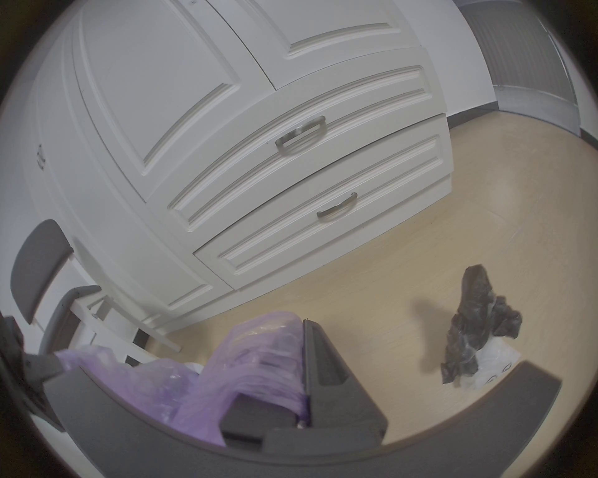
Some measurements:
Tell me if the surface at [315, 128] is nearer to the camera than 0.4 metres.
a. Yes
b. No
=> a
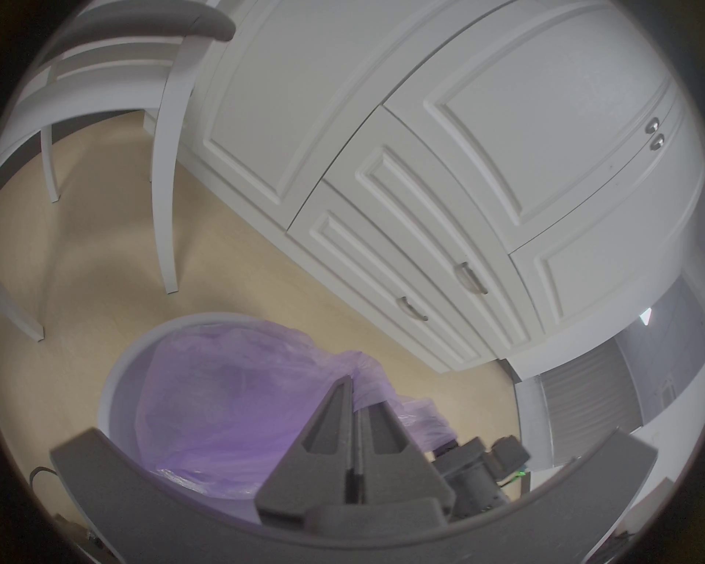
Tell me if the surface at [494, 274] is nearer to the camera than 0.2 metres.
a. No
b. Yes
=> a
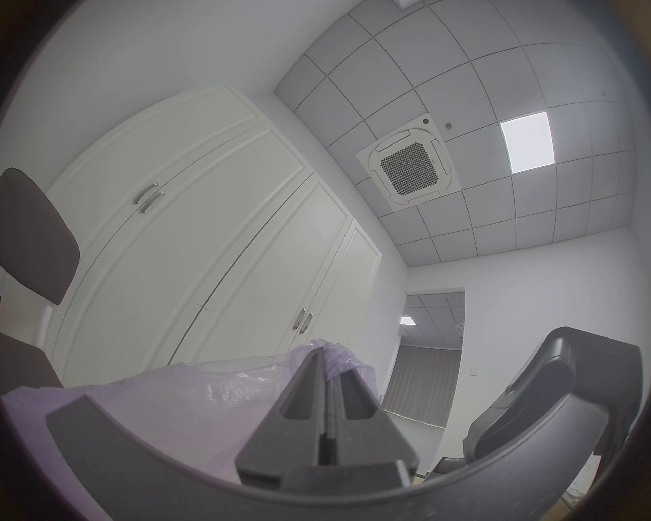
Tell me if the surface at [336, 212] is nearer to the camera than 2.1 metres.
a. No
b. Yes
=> b
